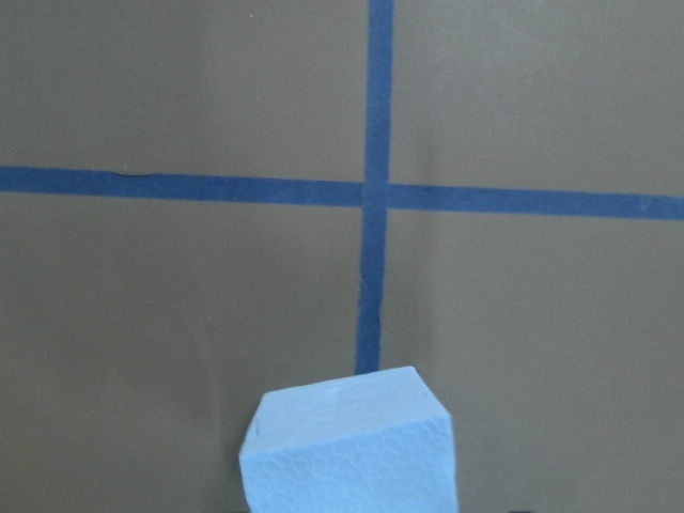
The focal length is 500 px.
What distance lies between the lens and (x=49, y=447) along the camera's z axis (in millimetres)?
194

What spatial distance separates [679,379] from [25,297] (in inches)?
10.42

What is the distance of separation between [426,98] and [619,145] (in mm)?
80

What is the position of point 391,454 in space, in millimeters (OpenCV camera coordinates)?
(14, 55, 138)

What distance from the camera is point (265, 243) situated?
0.196m

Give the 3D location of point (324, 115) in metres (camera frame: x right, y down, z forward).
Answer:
(-0.007, -0.056, 0.196)

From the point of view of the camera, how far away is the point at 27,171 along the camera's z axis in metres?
0.192

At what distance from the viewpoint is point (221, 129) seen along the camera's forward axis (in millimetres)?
195

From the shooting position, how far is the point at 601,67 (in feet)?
0.653

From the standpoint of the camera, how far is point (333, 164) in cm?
19.6

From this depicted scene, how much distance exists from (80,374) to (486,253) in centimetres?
16.8

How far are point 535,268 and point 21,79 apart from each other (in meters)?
0.215

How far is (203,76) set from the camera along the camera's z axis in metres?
0.194

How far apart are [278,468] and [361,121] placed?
13.0cm

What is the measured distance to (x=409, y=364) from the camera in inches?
7.83

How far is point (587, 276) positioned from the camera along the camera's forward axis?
7.90 inches

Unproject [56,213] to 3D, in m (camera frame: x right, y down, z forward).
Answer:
(-0.111, -0.018, 0.193)

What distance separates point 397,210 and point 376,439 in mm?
93
